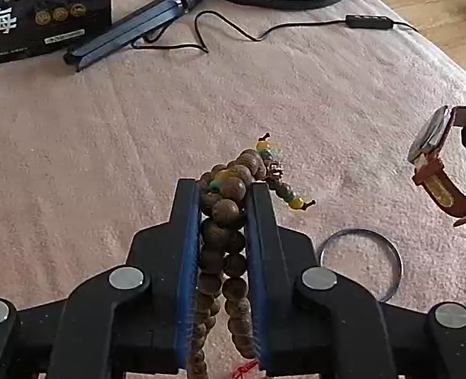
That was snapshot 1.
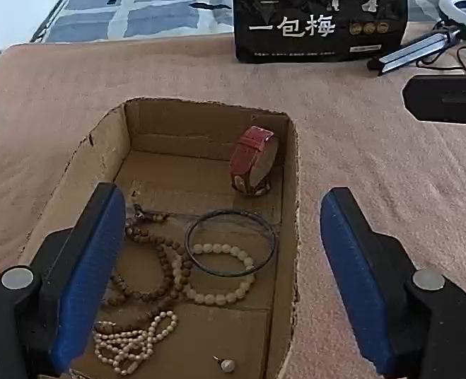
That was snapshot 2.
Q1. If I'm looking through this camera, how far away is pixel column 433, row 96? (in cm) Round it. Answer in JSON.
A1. {"estimate_cm": 15}

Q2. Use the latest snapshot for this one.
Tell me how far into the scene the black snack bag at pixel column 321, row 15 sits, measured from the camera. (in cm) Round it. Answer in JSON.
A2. {"estimate_cm": 52}

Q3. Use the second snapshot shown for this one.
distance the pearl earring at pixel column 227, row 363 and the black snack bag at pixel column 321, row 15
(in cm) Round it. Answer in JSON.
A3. {"estimate_cm": 43}

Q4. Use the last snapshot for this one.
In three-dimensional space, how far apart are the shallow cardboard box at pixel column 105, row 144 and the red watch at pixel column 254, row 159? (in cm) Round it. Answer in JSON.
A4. {"estimate_cm": 14}

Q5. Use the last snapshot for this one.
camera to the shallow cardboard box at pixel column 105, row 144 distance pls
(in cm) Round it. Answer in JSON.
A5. {"estimate_cm": 38}

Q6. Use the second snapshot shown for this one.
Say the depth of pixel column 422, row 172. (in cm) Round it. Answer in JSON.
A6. {"estimate_cm": 42}

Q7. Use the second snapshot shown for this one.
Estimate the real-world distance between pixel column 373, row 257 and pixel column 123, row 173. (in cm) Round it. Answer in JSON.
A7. {"estimate_cm": 34}

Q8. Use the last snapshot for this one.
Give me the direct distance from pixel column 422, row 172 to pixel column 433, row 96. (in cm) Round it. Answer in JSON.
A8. {"estimate_cm": 29}

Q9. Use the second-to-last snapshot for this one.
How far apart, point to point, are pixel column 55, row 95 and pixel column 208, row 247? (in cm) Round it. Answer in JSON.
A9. {"estimate_cm": 36}

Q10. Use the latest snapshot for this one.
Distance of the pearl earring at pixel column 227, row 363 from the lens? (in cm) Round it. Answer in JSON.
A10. {"estimate_cm": 28}

